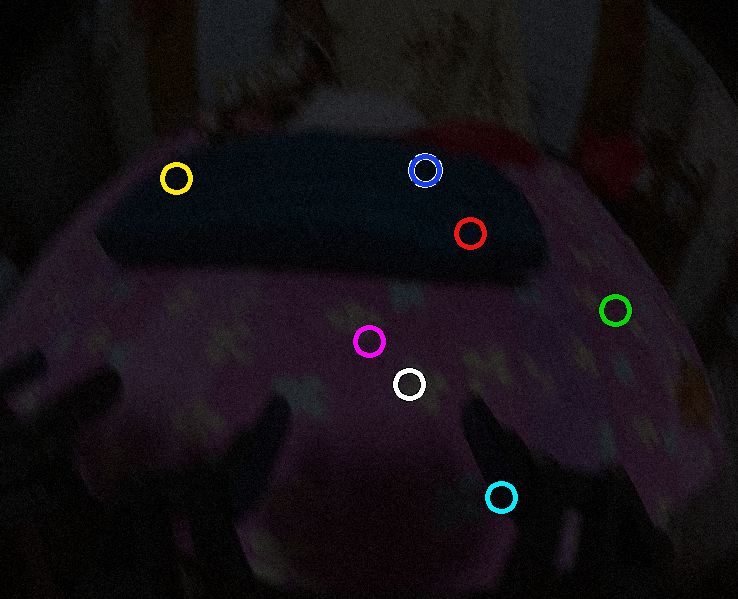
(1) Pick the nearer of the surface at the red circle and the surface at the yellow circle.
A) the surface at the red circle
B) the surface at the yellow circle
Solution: A) the surface at the red circle
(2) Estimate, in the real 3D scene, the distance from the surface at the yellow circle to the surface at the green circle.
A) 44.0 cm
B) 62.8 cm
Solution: B) 62.8 cm
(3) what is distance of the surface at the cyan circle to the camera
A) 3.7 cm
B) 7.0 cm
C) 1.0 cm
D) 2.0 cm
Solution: B) 7.0 cm
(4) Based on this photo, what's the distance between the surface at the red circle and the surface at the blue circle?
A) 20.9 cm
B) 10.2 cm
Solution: B) 10.2 cm
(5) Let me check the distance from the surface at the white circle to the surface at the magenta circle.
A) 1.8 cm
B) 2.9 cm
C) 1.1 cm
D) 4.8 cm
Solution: D) 4.8 cm
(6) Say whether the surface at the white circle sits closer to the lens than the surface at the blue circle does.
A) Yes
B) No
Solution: A) Yes
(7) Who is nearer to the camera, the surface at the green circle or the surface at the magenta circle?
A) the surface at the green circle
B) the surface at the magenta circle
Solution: B) the surface at the magenta circle
